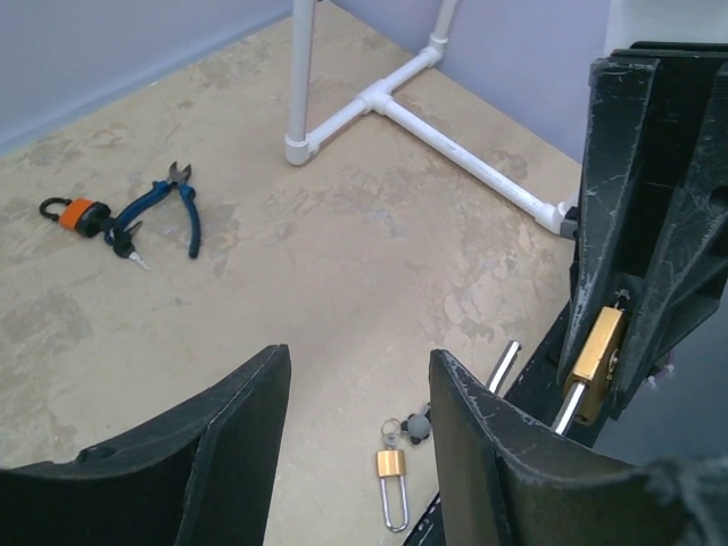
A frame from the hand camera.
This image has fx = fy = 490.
- Please report the distance between the lens and the spot at pixel x=640, y=220.
A: 19.9 centimeters
B: 9.6 centimeters
C: 6.7 centimeters
D: 13.8 centimeters
- A: 19.9 centimeters
- depth from camera for the spot at pixel x=717, y=229
A: 33.5 centimeters
B: 15.9 centimeters
- B: 15.9 centimeters
- Which has more distance from the camera: the spot at pixel x=700, y=261 or the spot at pixel x=369, y=121?
A: the spot at pixel x=700, y=261
B: the spot at pixel x=369, y=121
- B: the spot at pixel x=369, y=121
- Which one is closer to the lens, the spot at pixel x=294, y=305 or the spot at pixel x=71, y=389, in this image?
A: the spot at pixel x=294, y=305
B: the spot at pixel x=71, y=389
- B: the spot at pixel x=71, y=389
